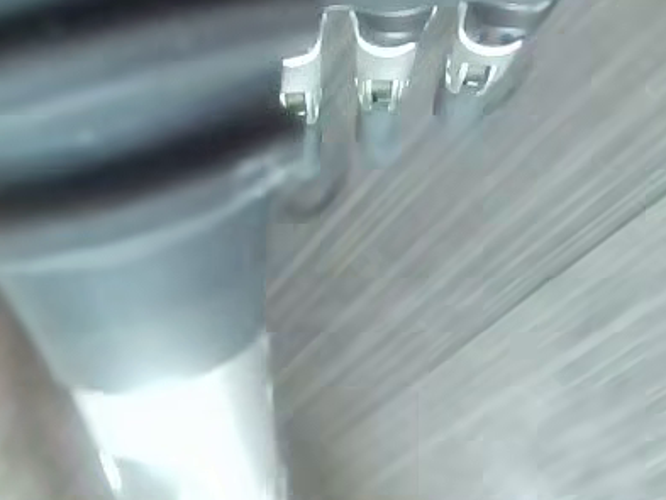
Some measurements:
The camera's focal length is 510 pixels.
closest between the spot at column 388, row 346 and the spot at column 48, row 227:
The spot at column 48, row 227.
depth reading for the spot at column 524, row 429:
24.1 inches.
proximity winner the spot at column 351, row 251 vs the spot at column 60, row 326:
The spot at column 60, row 326.
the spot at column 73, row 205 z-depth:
2.4 inches.
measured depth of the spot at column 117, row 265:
2.6 inches.
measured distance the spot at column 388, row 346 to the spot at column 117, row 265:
24.3 inches.
